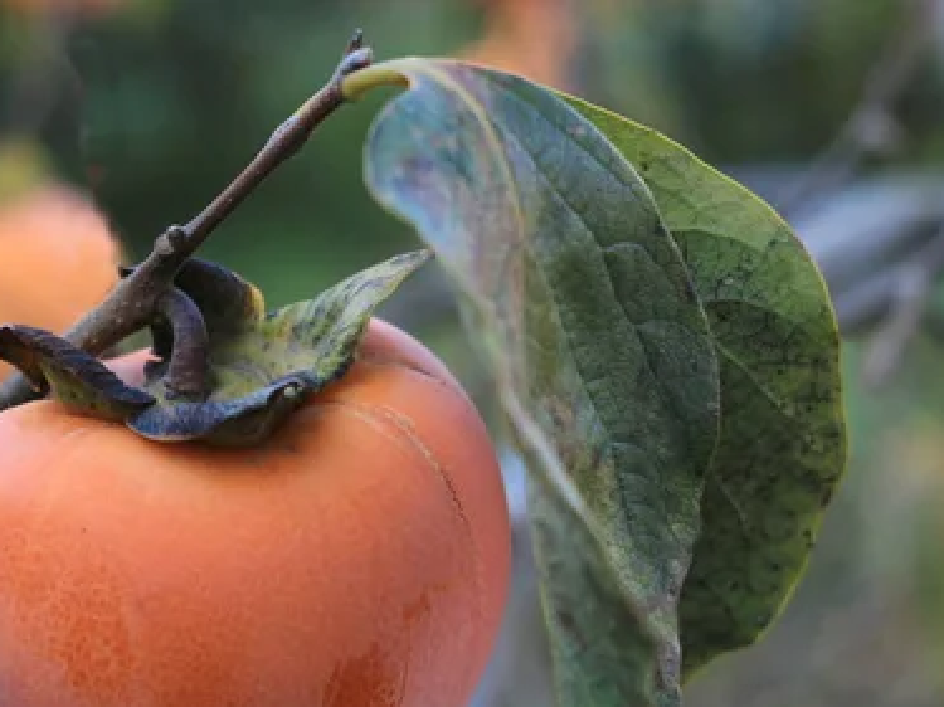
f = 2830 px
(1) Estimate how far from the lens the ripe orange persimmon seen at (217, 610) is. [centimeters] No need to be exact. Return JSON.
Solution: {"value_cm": 33}
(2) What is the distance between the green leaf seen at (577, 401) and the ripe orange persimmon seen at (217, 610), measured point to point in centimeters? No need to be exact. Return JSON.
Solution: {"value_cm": 5}
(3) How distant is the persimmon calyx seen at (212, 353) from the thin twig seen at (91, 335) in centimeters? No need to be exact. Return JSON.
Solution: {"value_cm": 2}
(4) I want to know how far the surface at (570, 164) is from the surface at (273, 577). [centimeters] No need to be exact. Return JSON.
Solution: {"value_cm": 6}
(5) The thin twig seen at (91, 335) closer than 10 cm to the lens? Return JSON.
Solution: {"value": false}
